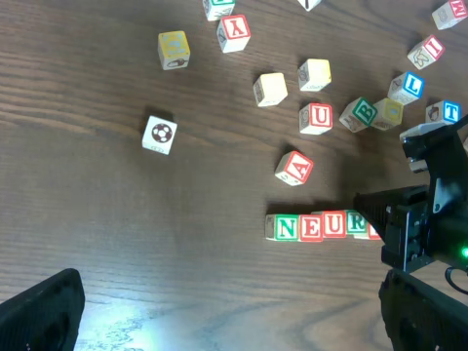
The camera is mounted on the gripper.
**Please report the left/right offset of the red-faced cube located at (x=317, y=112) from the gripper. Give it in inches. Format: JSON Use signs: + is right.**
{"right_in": 4.2}

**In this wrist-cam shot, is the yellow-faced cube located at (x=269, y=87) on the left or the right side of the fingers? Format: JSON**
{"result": "right"}

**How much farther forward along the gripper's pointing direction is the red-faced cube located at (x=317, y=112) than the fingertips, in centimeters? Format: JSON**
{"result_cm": 31.4}

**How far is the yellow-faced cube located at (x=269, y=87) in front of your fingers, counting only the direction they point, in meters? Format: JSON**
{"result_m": 0.315}

